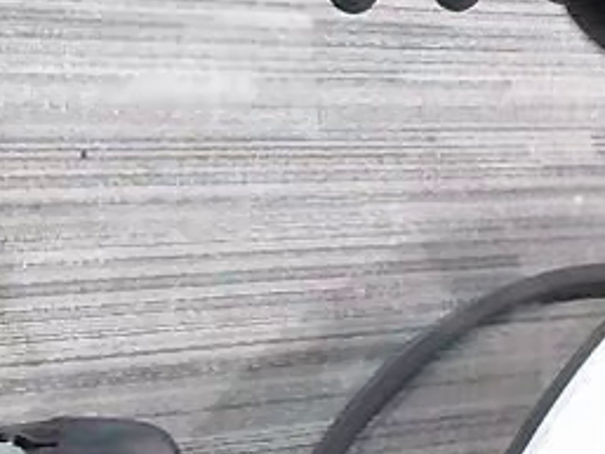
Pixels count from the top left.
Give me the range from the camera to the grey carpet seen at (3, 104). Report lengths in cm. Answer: 58.5 cm
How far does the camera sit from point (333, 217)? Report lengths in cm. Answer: 58.9 cm
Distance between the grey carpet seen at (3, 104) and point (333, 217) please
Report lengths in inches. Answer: 10.4 in
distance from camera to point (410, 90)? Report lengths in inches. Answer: 24.4 in
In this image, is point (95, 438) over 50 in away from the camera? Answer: no
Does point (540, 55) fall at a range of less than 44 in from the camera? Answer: yes
